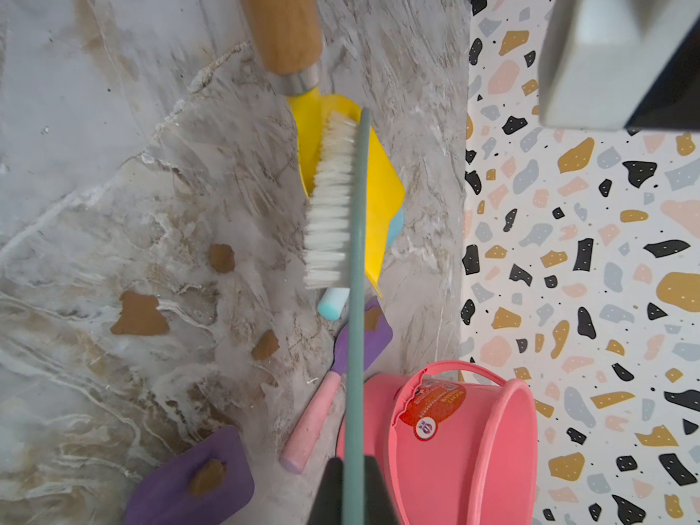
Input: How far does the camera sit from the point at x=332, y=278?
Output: 11.2 cm
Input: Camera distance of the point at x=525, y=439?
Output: 41.8 cm
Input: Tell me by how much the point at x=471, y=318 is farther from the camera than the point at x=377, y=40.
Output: 24.0 cm
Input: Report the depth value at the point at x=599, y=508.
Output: 55.1 cm
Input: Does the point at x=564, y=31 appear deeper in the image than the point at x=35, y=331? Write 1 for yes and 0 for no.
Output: 0
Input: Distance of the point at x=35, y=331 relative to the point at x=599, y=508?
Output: 77.2 cm
